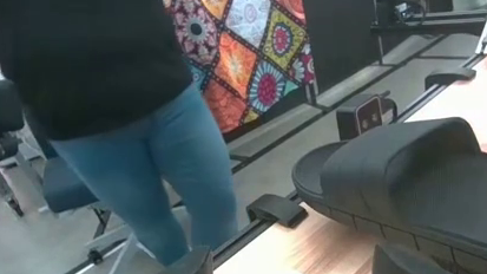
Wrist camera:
1. What's the straight-line gap from fingertip to the black slides at 471,202 in centimetres? Return JSON.
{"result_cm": 17.5}
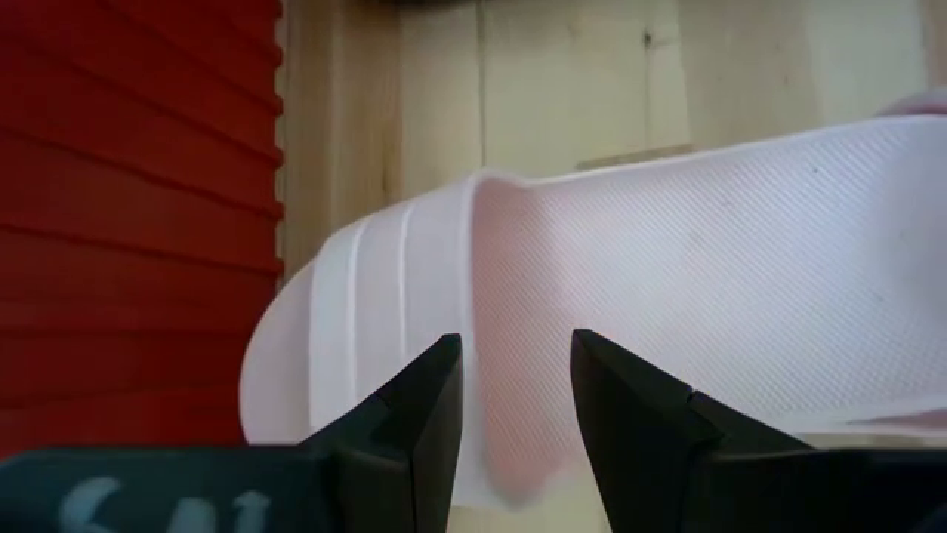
2. What's the straight-line gap from fingertip to the wide strap at 710,253 in centimetres? Return JSON.
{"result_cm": 7.3}
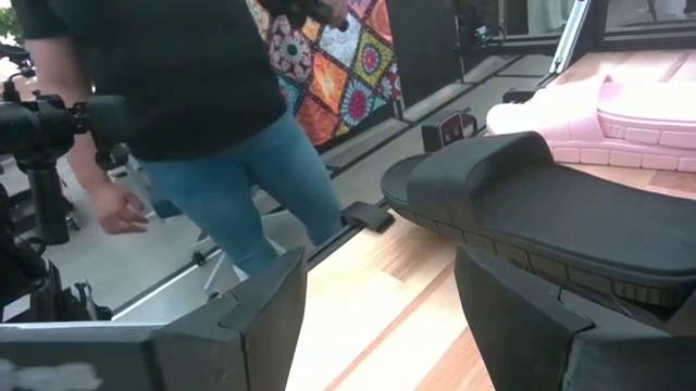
3. What's the straight-line gap from fingertip to the black slide at 544,206 in centimetres? Return JSON.
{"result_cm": 17.8}
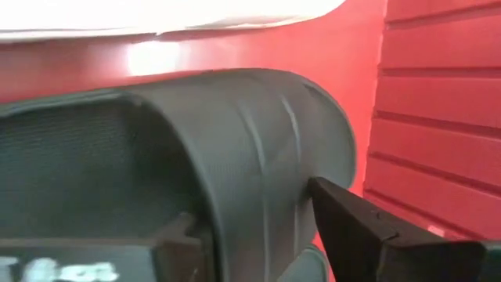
4. What's the straight-line gap from fingertip to the pink slide at 235,55 in centimetres? Return JSON.
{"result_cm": 7.0}
